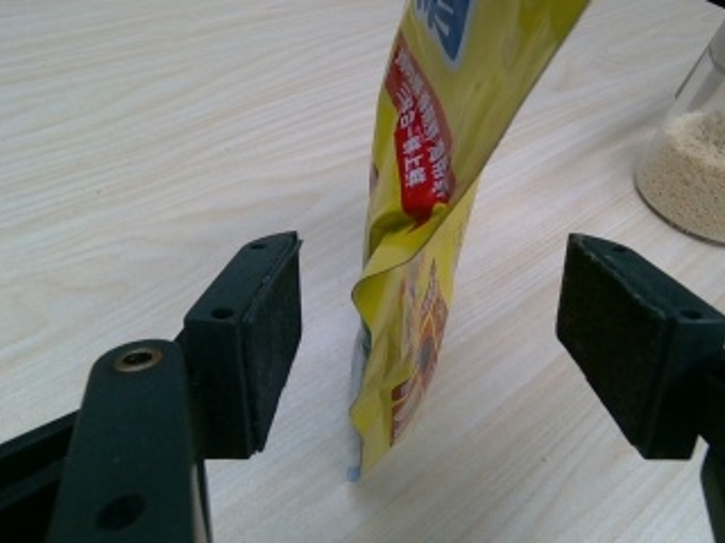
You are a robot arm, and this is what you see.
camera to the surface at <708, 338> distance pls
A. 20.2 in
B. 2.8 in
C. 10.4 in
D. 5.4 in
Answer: B.
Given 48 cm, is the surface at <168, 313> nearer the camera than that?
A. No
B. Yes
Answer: B.
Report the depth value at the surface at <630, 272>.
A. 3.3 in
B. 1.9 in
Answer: A.
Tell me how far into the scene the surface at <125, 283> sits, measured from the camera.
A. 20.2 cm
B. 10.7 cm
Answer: A.
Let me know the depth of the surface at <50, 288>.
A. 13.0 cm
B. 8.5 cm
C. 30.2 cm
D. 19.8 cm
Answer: D.
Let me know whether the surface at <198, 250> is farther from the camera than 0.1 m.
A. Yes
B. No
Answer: A.
